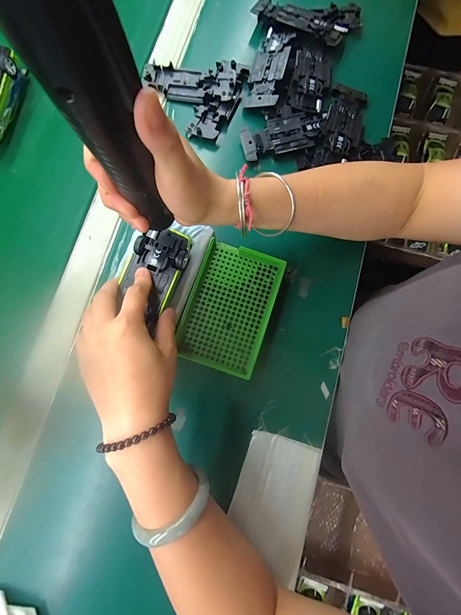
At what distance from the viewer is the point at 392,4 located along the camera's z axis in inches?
16.01

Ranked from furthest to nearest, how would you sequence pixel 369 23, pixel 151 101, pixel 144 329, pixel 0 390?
pixel 0 390 → pixel 369 23 → pixel 144 329 → pixel 151 101

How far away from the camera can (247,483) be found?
28.3 cm

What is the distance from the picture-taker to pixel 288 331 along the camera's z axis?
1.053ft

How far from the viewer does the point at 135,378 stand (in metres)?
0.206

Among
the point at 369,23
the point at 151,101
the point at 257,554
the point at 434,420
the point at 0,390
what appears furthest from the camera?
the point at 0,390

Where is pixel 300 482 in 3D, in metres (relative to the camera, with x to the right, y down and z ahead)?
(0.074, 0.186, 0.289)

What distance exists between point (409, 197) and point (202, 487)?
317 millimetres

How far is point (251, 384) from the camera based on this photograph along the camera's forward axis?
12.19 inches

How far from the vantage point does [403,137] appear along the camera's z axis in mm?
594

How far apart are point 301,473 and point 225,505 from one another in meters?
0.087

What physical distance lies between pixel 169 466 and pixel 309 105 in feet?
1.421

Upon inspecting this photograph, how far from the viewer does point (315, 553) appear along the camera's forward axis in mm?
467

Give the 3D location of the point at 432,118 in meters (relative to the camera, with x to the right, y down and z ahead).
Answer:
(0.458, -0.428, 0.616)

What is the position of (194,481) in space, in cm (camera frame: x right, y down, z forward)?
(-2.9, 14.3, 22.3)

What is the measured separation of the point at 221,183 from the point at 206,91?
0.232 m

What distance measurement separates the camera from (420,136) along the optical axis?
1.916ft

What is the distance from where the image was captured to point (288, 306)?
0.325 metres

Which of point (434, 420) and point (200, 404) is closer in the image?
point (434, 420)

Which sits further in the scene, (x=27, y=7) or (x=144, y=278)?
(x=144, y=278)

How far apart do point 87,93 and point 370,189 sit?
0.770ft

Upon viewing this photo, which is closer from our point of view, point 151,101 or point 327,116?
point 151,101

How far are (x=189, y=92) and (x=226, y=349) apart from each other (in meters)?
0.341
